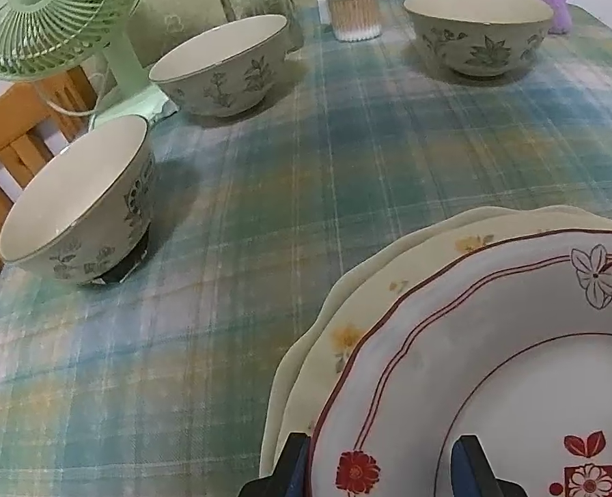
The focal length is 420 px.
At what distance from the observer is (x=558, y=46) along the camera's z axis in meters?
0.357

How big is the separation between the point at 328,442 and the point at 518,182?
200 millimetres

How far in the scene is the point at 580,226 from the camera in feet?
0.443

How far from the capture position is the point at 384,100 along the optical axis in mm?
326

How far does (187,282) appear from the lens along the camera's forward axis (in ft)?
0.809

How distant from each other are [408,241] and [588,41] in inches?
16.07

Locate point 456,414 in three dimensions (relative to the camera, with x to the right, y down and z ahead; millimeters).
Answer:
(48, 53, 121)

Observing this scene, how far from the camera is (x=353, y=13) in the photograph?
41.1 centimetres

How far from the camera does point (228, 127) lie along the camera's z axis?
361mm

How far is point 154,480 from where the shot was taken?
0.171 metres

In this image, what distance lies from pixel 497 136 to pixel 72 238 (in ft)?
0.895

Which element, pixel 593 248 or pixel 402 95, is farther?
pixel 402 95

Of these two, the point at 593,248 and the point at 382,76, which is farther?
the point at 382,76

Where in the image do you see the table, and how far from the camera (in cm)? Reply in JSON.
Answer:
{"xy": [377, 146], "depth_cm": 28.5}

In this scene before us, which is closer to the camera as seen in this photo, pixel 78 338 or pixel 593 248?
pixel 593 248

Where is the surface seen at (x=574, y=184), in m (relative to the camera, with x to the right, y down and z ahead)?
(0.161, -0.047, 0.220)

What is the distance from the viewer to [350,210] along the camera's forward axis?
24.8 centimetres

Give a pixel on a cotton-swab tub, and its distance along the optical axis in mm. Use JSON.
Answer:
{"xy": [353, 6], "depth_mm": 404}

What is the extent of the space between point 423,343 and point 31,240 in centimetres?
26.5
